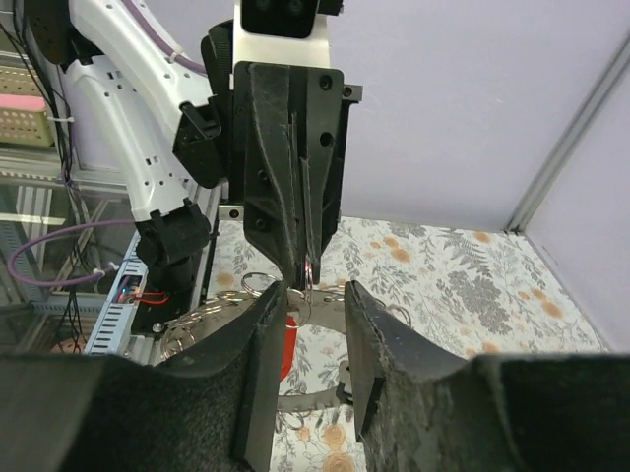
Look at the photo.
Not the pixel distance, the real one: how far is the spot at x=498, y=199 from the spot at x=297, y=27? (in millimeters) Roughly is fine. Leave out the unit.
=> 830
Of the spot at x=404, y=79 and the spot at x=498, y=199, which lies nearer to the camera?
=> spot at x=404, y=79
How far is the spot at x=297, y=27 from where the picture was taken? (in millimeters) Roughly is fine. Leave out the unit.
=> 218
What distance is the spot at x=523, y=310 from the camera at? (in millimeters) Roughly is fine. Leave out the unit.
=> 712
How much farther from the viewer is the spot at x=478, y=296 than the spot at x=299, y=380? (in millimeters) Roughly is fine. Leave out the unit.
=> 201
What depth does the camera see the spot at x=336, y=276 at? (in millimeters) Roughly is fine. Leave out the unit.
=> 685
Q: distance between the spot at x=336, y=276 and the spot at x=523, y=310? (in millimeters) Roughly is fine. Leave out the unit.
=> 357
